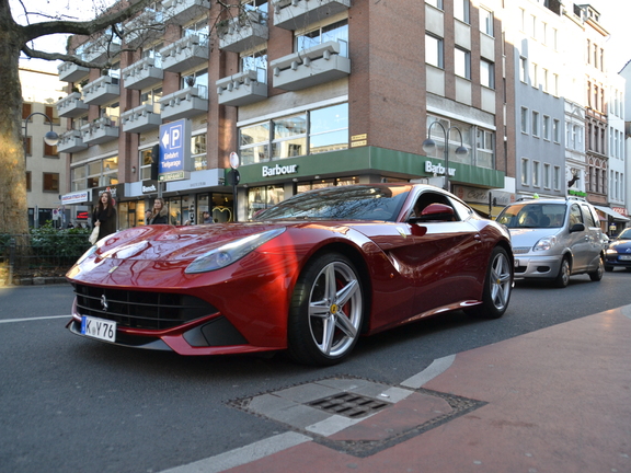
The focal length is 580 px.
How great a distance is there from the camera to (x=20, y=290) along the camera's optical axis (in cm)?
927

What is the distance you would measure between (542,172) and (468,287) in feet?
110

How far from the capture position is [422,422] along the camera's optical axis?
9.17 ft

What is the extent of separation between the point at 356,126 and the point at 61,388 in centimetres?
2043

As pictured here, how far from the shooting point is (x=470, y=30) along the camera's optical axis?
28.9 meters

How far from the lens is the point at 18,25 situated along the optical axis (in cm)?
1261

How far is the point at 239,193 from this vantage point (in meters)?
29.3

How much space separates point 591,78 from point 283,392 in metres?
47.4

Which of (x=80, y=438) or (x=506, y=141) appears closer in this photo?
(x=80, y=438)

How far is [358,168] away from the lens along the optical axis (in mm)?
22391

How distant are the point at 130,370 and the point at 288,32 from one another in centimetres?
2433

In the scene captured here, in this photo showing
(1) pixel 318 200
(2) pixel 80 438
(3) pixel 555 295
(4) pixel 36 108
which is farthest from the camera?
(4) pixel 36 108

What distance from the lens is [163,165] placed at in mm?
16063

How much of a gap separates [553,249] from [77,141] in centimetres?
3824

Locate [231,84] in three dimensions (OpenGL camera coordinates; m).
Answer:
(-3.91, 7.08, -27.05)

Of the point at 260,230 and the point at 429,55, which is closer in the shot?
the point at 260,230

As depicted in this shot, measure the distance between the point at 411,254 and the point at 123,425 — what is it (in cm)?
268

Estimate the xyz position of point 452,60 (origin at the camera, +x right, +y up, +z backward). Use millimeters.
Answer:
(6535, 8358, -27562)

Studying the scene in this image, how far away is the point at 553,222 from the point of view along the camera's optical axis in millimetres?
10930

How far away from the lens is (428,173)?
82.4 feet

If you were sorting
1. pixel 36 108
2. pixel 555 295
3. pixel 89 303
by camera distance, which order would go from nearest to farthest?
pixel 89 303 → pixel 555 295 → pixel 36 108

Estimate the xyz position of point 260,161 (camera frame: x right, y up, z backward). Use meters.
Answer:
(-2.62, 3.55, -27.42)

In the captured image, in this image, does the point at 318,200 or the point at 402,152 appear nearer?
the point at 318,200
